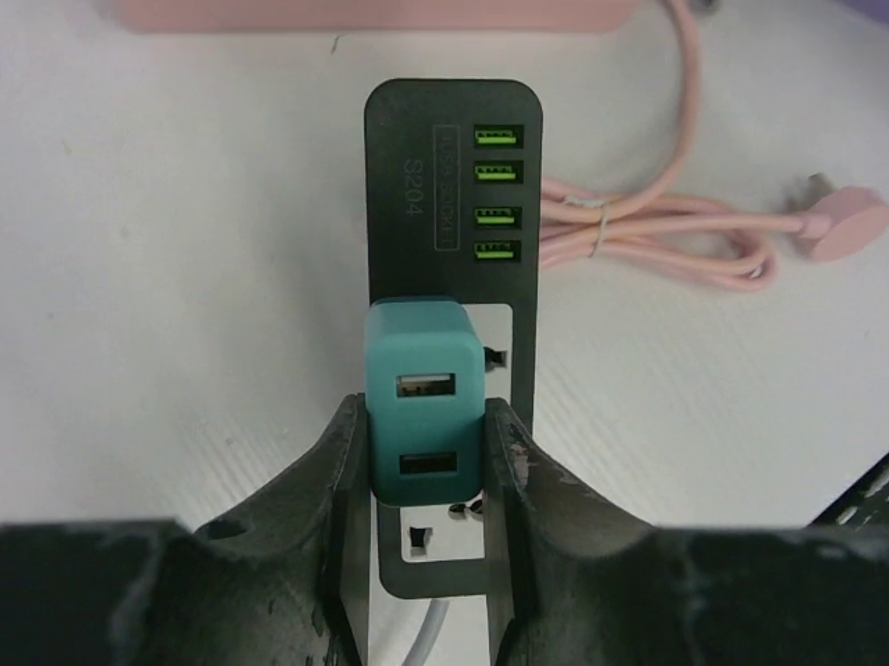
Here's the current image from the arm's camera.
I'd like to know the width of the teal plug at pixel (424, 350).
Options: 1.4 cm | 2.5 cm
2.5 cm
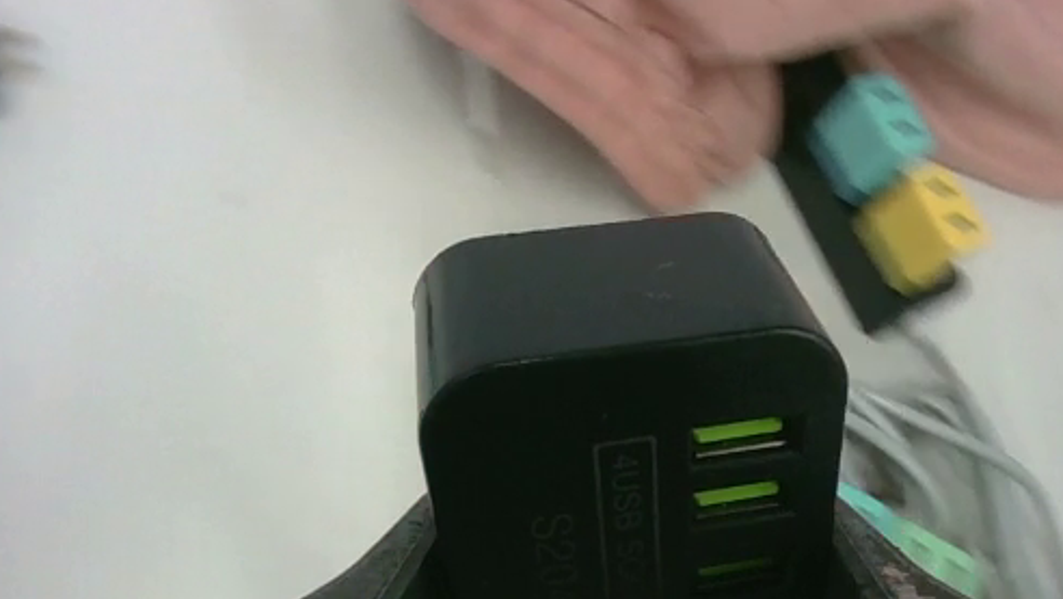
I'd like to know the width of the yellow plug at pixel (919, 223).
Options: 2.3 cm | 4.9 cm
4.9 cm
